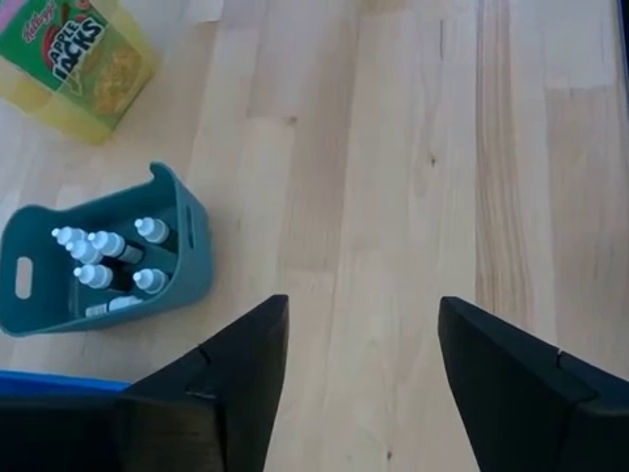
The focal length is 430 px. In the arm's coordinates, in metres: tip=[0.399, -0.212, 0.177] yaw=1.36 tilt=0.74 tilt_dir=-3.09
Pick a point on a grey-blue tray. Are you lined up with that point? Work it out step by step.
Grey-blue tray: pixel (32, 283)
Spot straight below the gripper: (406, 366)
Error right in the image ≈ -0.284 m
Error up in the image ≈ 0.065 m
Image right, in the arm's axes = (cos(yaw), sin(yaw)) = (cos(1.36), sin(1.36)) = (0.209, 0.978)
Image up, in the arm's axes = (-sin(yaw), cos(yaw)) = (-0.978, 0.209)
Move = error right × image right + error up × image up = -0.284 × (0.209, 0.978) + 0.065 × (-0.978, 0.209) = (-0.123, -0.264) m
Goal = tip + move = (0.399, -0.212) + (-0.123, -0.264) = (0.276, -0.476) m
Distance to move = √((-0.123)² + (-0.264)²) = 0.291 m
Lined up (within 0.02 m)? 0.291 ≥ 0.02, so no
